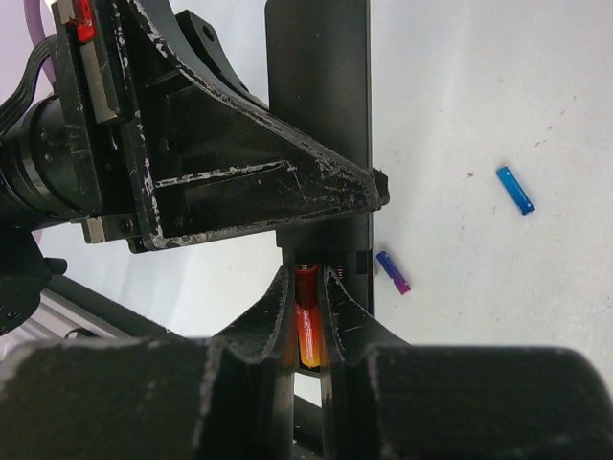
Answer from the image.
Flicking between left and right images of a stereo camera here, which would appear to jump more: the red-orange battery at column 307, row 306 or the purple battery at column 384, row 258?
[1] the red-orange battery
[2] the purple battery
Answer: [1]
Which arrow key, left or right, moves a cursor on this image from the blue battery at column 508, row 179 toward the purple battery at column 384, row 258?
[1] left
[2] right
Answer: [1]
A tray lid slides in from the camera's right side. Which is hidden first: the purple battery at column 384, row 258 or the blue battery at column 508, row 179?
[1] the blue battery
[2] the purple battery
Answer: [1]
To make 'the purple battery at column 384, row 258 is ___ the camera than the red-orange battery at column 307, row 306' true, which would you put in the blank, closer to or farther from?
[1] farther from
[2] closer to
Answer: [1]
